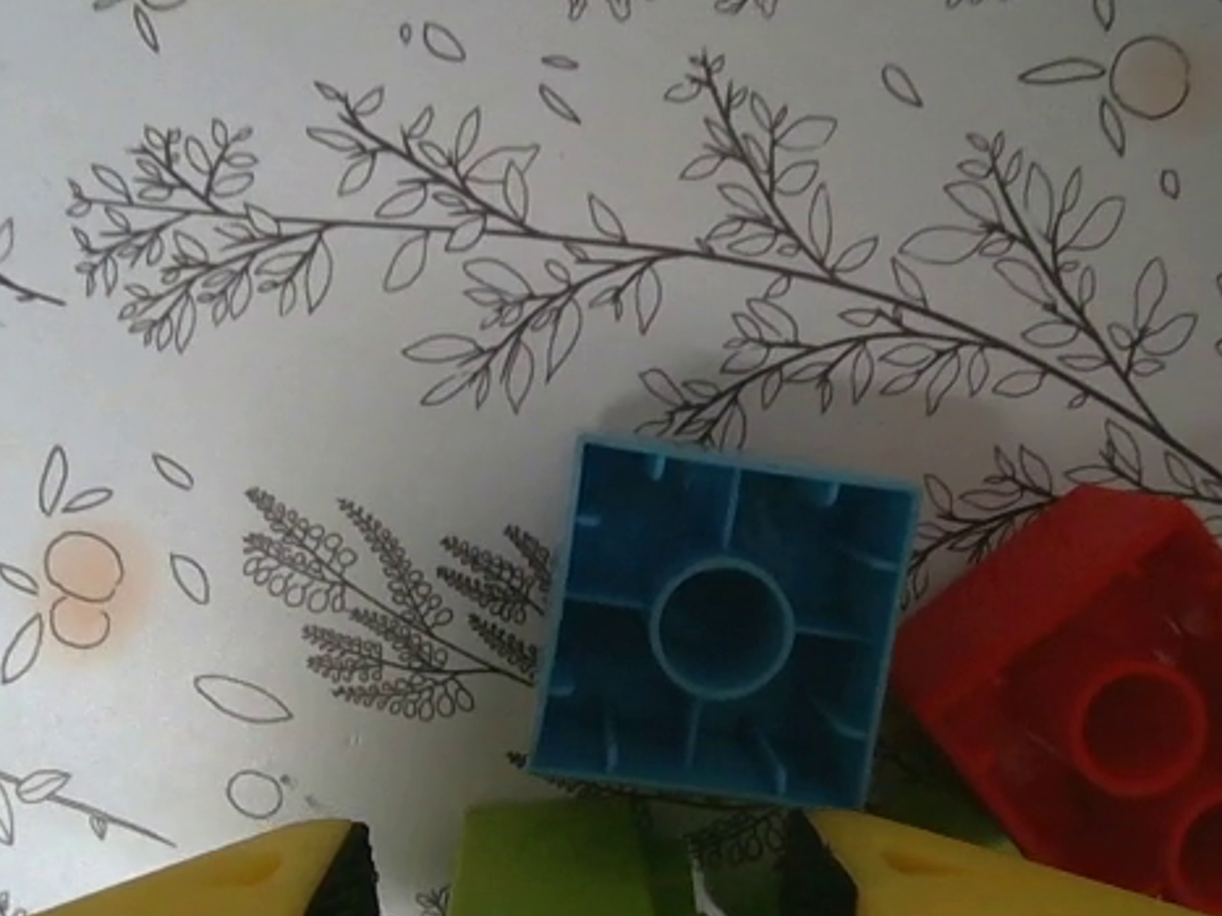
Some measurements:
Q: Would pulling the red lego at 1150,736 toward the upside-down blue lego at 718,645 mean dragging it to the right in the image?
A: No
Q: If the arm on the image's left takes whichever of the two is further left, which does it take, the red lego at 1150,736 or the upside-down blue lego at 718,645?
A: The upside-down blue lego
